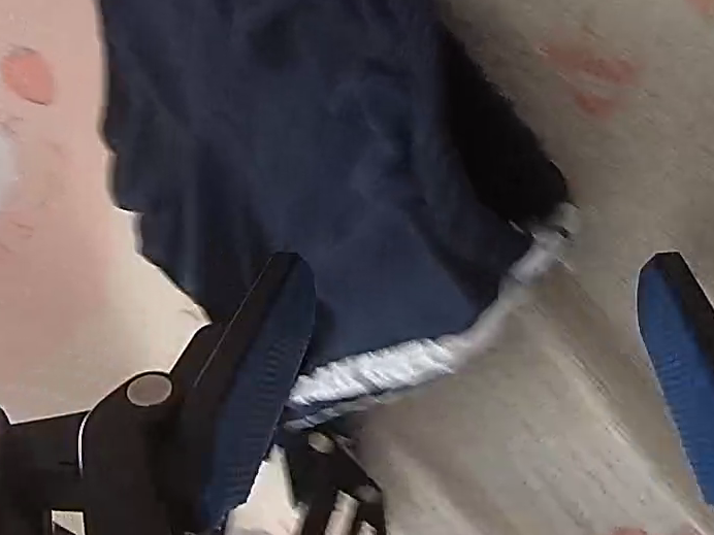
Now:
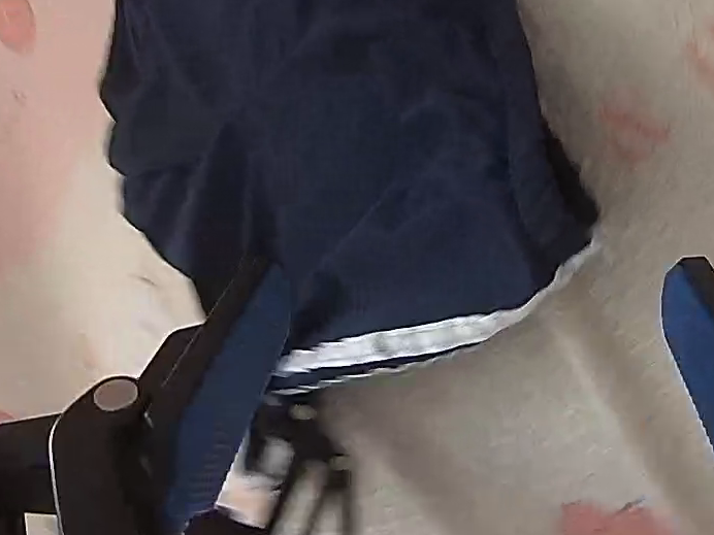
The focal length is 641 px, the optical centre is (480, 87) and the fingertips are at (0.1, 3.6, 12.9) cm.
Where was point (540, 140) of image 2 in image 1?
[440, 121]
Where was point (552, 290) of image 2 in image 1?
[512, 302]
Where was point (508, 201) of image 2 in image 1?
[416, 207]
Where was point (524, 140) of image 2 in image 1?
[424, 124]
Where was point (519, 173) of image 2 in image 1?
[424, 169]
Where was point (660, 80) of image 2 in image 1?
out of view
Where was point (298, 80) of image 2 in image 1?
[248, 83]
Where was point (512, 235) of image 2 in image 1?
[429, 248]
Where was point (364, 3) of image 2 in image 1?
out of view
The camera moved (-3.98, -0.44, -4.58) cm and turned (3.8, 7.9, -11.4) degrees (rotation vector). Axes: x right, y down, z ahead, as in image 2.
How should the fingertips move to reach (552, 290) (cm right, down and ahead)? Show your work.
Same point in image 1: (512, 302)
Lens distortion: small
Corrected for the turn = (512, 302) rotated by (-3.8, -7.9, 11.4) degrees = (375, 345)
Disparity in x = 375 - 552 = -177 px
Pixels from centre = 375 - 480 = -105 px
Depth = (focal length * move right - pixels from centre * move ahead) / disparity = (641 * (-3.98) - (-105) * (-4.58)) / (-177) = (-2551.18 - 480.9) / (-177) = -3032.08 / (-177) = 17.1 cm
Right of the camera ~ 2.0 cm
Down from the camera ~ 5.6 cm
From the fingertips = (right, down, depth) - fingertips = (2.0, 5.6, 17.1) - (0.1, 3.6, 12.9) = (1.9, 2.0, 4.2) cm
Between the fingers? no
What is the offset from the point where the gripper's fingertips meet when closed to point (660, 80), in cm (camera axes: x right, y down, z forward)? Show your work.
Same point in image 1: out of view, so can't triangulate
Depth ~ 17.7 cm
Right of the camera = (x - centre x) * depth / focal length = (660 - 480) * 17.7 / 641 = 5.0 cm
Down from the camera = (y - centre y) * depth / focal length = (80 - 87) * 17.7 / 641 = -0.2 cm
From the fingertips = (right, down, depth) - fingertips = (5.0, -0.2, 17.7) - (0.1, 3.6, 12.9) = (4.9, -3.8, 4.8) cm
Between the fingers? no
